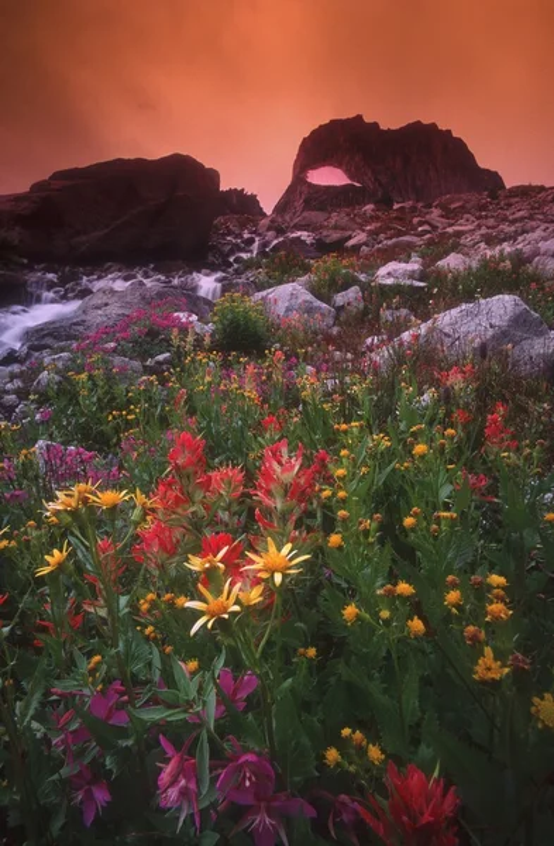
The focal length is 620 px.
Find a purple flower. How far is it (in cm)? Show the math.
Location: (179, 783)
Opposite edges: (162, 735), (196, 831)
Size in pixels = sqrt((196 - 162)^2 + (831 - 735)^2) = 102 px
True size: about 5.5 cm
Depth = focal length * true size / size in pixels = 620 * 5.5 / 102 = 33.4 cm
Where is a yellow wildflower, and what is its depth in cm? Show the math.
Location: (275, 563)
Opposite edges: (244, 567), (309, 556)
Size in pixels = sqrt((309 - 244)^2 + (567 - 556)^2) = 66 px
True size: about 3.6 cm
Depth = focal length * true size / size in pixels = 620 * 3.6 / 66 = 33.8 cm
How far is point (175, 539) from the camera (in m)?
0.42
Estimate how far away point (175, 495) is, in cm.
41.9
